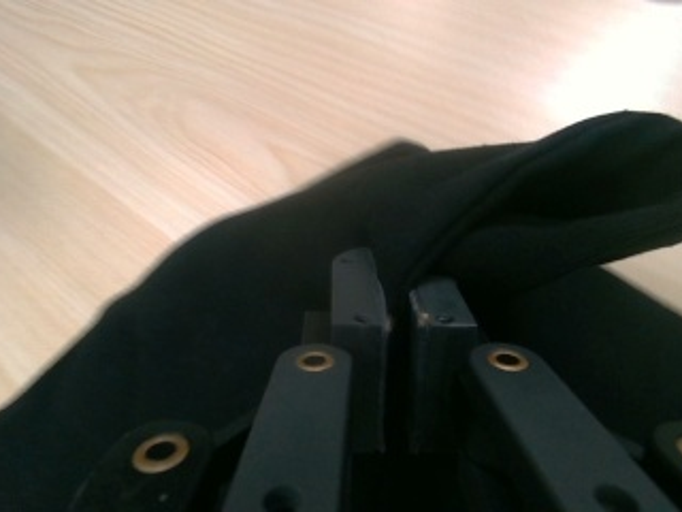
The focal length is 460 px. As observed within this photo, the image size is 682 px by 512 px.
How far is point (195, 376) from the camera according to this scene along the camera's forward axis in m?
0.17

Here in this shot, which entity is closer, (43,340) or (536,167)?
(536,167)

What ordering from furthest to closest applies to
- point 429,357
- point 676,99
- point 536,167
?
point 676,99 > point 536,167 > point 429,357

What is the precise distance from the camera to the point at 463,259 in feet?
0.34

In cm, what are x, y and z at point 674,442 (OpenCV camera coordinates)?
(4.1, 2.3, 5.6)

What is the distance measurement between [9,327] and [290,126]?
0.16 m

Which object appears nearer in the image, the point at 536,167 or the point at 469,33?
the point at 536,167

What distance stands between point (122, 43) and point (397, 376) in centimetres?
31.9

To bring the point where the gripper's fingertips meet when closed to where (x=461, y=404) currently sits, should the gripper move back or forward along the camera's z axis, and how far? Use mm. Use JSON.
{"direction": "back", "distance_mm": 37}

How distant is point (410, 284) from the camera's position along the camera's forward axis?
92 mm

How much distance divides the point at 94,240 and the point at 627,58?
0.30m

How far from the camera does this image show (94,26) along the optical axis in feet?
1.06

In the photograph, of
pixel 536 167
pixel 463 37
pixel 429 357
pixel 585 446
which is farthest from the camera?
pixel 463 37

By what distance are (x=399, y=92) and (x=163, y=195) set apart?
0.459 feet

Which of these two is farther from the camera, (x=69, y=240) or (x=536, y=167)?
(x=69, y=240)

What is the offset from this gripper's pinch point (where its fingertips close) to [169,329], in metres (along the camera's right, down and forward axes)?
(-0.075, 0.022, 0.067)

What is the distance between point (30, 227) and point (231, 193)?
4.01 inches

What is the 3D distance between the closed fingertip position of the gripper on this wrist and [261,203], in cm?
12.0

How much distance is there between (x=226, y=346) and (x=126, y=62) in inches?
8.80

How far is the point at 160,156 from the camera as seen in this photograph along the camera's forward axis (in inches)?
9.77

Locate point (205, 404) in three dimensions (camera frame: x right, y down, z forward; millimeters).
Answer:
(-47, 52, 161)

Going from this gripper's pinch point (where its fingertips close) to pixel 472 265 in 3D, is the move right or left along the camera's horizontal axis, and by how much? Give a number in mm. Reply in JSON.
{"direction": "right", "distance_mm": 21}

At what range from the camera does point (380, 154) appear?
23.6cm

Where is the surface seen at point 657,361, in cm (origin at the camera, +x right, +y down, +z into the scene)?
(11.0, 3.7, 15.9)

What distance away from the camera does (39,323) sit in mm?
199

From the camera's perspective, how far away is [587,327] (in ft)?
0.54

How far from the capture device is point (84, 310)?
0.659ft
